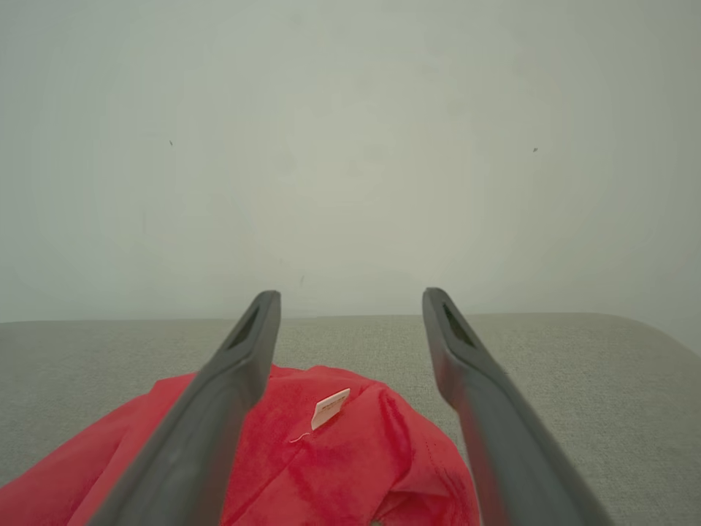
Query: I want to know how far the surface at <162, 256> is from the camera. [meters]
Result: 0.656 m
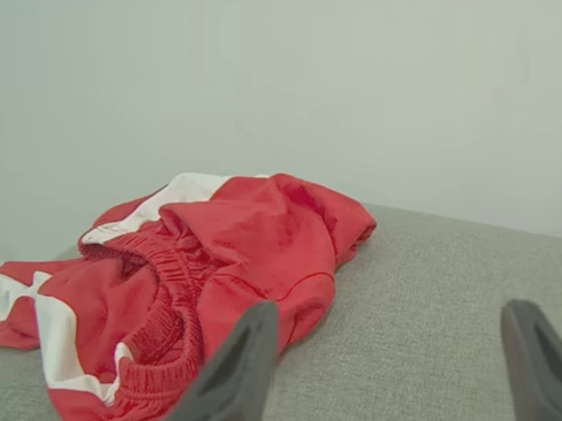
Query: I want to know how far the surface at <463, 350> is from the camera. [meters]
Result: 0.287 m
